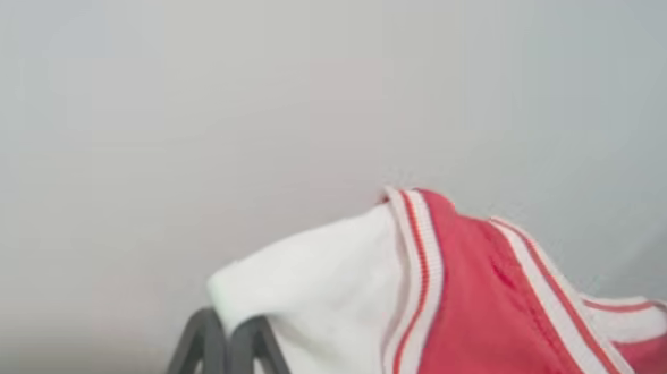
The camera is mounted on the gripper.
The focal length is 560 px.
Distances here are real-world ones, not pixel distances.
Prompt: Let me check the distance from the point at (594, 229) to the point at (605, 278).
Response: 8.8 cm.

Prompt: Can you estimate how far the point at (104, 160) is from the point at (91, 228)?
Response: 5.0 cm.

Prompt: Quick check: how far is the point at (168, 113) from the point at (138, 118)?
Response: 1.6 cm.

